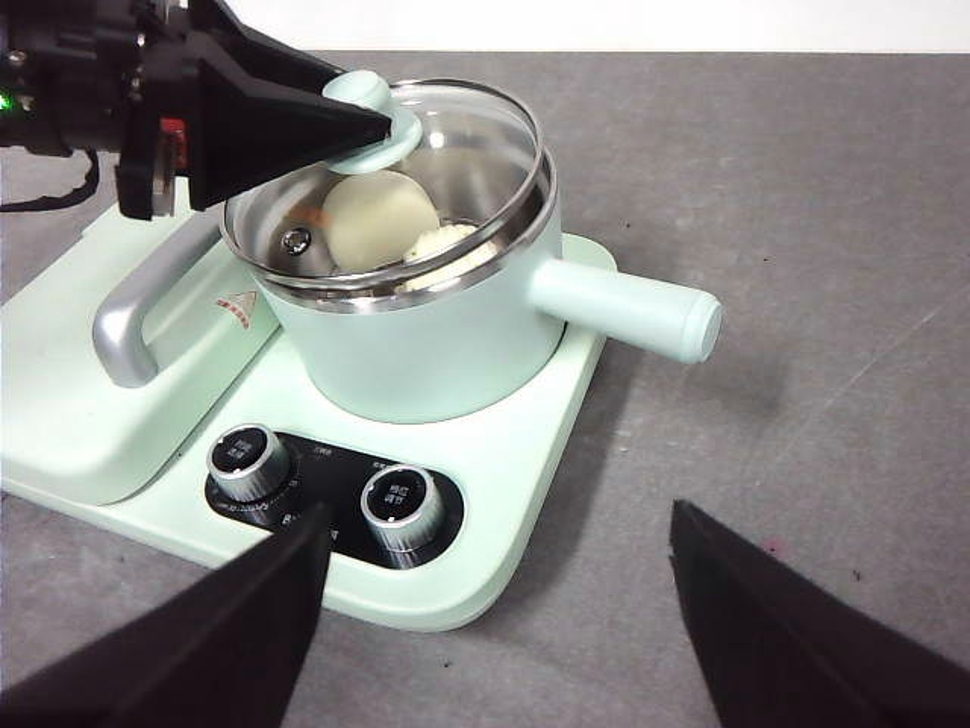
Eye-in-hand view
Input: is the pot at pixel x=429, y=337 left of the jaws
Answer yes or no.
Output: Yes
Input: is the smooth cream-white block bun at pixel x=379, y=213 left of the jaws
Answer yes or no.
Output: Yes
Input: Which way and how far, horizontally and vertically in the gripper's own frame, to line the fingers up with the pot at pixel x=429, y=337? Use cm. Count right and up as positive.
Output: -3.0, -2.7
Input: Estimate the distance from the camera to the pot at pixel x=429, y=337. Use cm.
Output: 30.1
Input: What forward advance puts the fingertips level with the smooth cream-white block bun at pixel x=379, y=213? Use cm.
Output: 26.3
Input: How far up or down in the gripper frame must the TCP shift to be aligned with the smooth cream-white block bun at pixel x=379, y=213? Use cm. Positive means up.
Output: +1.4
